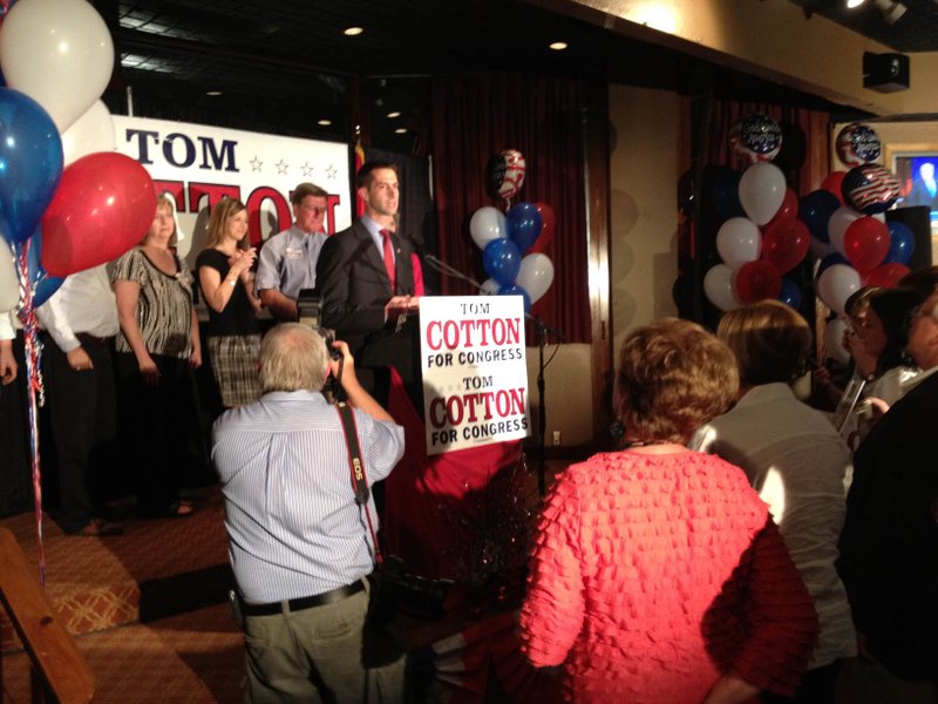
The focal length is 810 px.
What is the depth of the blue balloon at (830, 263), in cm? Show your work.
Endpoints: (813, 276), (851, 264)
Actual size ~ 26.7 cm
Size in pixels = sqrt((851 - 813)**2 + (276 - 264)**2) = 40 px
Depth = focal length * actual size / size in pixels = 810 * 26.7 / 40 = 540.7 cm
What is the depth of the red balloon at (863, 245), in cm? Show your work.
Endpoints: (866, 216), (866, 275)
Actual size ~ 36.9 cm
Size in pixels = 275 - 216 = 59 px
Depth = focal length * actual size / size in pixels = 810 * 36.9 / 59 = 506.6 cm
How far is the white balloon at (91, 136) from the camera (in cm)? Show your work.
Endpoints: (61, 140), (113, 122)
Actual size ~ 15.6 cm
Size in pixels = sqrt((113 - 61)**2 + (140 - 122)**2) = 55 px
Depth = focal length * actual size / size in pixels = 810 * 15.6 / 55 = 229.7 cm
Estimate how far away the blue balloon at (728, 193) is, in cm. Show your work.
Endpoints: (725, 167), (730, 218)
Actual size ~ 34.4 cm
Size in pixels = sqrt((730 - 725)**2 + (218 - 167)**2) = 51 px
Depth = focal length * actual size / size in pixels = 810 * 34.4 / 51 = 546.4 cm
